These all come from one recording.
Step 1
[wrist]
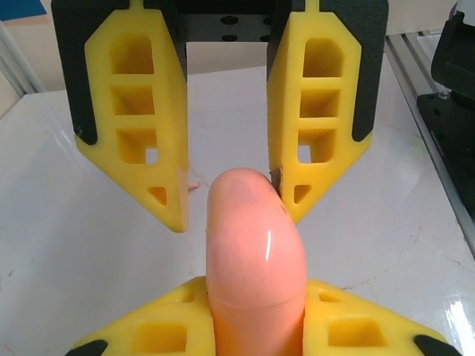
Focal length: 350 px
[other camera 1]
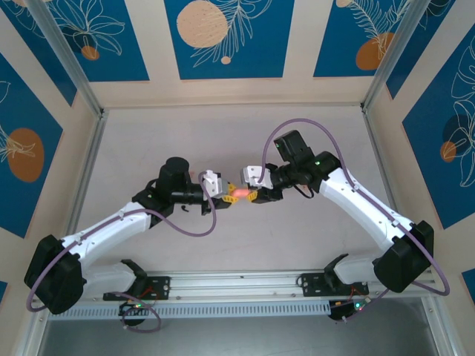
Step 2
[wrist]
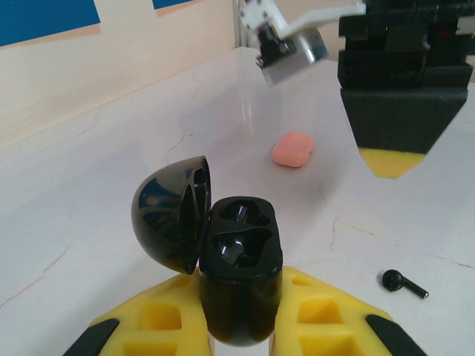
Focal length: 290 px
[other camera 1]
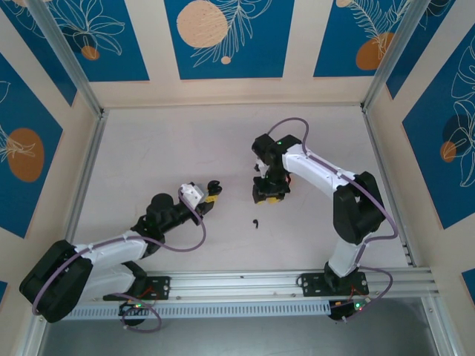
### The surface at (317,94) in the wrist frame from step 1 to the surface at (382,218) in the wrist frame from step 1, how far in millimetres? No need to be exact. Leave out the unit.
297

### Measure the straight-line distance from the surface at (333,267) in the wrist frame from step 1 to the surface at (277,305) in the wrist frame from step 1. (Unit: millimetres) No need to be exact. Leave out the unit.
283

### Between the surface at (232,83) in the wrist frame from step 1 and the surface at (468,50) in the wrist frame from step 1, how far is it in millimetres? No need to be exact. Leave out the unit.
374

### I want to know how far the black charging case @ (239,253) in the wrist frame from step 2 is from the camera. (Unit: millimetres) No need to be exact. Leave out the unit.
79

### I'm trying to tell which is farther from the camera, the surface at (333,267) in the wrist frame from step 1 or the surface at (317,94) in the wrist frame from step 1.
surface at (333,267) in the wrist frame from step 1

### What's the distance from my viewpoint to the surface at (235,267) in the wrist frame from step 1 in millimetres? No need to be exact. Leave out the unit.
66

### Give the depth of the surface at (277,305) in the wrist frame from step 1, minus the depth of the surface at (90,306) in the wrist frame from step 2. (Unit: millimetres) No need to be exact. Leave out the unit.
-171

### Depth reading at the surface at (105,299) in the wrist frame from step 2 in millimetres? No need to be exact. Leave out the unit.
241

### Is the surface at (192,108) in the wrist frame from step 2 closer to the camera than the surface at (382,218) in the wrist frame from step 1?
No

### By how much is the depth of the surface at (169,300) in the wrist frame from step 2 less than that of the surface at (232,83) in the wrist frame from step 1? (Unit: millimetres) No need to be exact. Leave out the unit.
536

